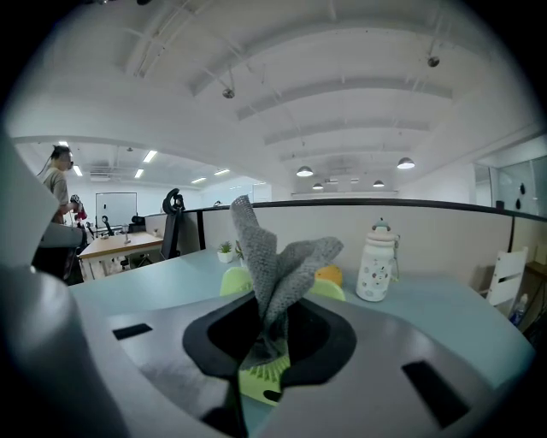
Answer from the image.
How far is the spot at x=279, y=145 from where the picture was taken in cm?
Answer: About 417 centimeters.
How far is the spot at x=307, y=195 from me, looking through this camera in cm?
Answer: About 614 centimeters.
Give the pixel coordinates of the grey cloth.
Answer: x=272, y=274
